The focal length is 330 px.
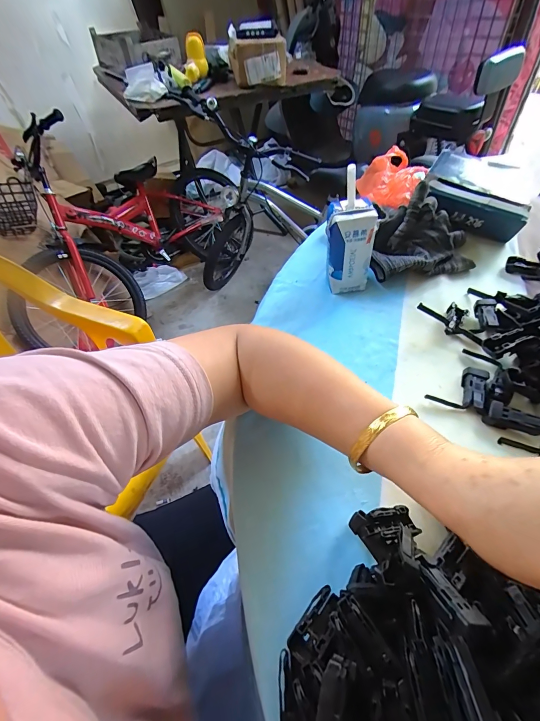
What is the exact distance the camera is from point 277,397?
25.8 cm

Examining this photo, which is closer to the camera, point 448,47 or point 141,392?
point 141,392

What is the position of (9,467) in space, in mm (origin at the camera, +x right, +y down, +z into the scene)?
(-122, 50, 155)

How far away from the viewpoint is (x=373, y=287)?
430 millimetres

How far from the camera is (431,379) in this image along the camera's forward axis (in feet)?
1.105

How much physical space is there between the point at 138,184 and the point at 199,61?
0.587 meters

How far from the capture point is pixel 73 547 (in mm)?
182

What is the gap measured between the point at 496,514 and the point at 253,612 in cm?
17.9

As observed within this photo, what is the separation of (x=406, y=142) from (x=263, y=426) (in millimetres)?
1914

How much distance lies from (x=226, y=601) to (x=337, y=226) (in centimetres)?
45.9

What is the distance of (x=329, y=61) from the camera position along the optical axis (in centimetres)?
212.4

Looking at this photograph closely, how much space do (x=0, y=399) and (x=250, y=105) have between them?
174.8 cm

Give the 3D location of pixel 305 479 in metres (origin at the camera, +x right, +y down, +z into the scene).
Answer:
(0.031, 0.103, 0.287)

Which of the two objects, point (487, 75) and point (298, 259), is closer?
point (298, 259)

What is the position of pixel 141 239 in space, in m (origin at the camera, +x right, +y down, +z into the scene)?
(-0.622, -0.585, 1.602)

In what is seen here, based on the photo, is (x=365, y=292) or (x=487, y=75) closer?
(x=365, y=292)

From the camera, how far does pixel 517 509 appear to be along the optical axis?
0.141 metres

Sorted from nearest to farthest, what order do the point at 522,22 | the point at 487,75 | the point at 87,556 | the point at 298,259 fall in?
the point at 87,556 → the point at 298,259 → the point at 487,75 → the point at 522,22

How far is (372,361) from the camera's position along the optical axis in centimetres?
35.9

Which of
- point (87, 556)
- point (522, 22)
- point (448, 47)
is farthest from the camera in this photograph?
point (448, 47)

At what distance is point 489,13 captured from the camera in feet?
5.978

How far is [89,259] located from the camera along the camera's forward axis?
1443mm

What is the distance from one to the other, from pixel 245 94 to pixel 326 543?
5.461ft
